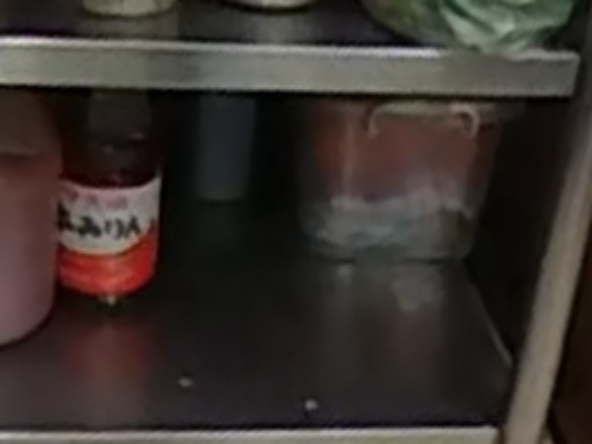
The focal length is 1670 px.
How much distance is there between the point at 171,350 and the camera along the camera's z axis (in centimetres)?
170.5

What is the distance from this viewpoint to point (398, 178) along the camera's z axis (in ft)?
5.566

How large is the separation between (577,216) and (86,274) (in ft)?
1.456

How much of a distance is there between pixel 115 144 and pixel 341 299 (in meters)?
0.375

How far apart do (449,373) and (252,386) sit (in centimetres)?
29.3

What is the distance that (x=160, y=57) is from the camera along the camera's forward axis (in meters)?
1.225

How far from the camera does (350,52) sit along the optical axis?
128.6 centimetres

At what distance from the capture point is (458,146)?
170.0 centimetres

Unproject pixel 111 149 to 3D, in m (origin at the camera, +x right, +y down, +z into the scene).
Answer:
(-0.170, -0.067, 1.525)

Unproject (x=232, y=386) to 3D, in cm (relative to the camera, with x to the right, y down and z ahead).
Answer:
(-6.8, 17.3, 176.2)

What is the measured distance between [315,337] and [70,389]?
0.300 m

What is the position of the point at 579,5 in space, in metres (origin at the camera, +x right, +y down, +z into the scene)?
(0.218, -0.167, 1.311)

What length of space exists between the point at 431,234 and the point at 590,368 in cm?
37.6

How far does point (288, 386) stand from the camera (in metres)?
1.815

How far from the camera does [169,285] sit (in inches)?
65.49

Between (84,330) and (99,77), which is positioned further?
(84,330)

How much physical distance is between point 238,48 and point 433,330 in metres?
0.411

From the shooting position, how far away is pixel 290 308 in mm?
1755

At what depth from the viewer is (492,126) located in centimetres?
170.1
